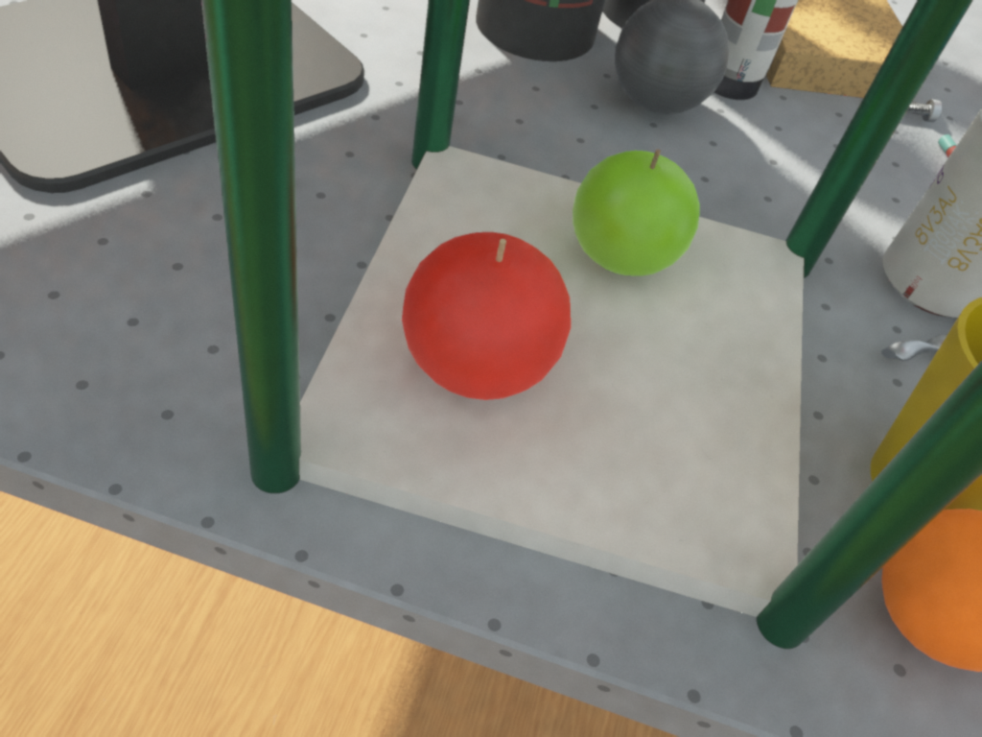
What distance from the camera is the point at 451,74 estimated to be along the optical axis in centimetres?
47.1

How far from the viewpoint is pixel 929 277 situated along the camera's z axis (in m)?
0.489

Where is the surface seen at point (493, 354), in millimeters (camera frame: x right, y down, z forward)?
(1, -6, 355)

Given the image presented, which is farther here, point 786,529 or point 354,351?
point 354,351

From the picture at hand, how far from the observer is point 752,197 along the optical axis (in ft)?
1.815

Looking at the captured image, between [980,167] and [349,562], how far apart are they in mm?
361

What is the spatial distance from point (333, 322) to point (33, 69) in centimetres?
24.8

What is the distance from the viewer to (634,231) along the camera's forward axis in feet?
1.395

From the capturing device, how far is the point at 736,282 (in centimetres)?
47.7

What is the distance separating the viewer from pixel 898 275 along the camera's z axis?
506 mm

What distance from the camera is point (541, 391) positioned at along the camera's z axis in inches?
16.10

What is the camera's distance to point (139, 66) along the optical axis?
0.504 metres

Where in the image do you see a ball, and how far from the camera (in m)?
(671, 55), 0.541 m

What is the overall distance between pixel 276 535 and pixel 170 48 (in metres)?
0.308

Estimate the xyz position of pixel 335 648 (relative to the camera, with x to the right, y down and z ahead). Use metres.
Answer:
(-0.188, 0.336, 1.069)

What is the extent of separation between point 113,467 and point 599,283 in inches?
9.72

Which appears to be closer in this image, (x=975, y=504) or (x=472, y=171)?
(x=975, y=504)

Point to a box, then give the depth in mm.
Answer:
[834, 46], 631 mm

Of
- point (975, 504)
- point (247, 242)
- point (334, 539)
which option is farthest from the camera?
point (975, 504)
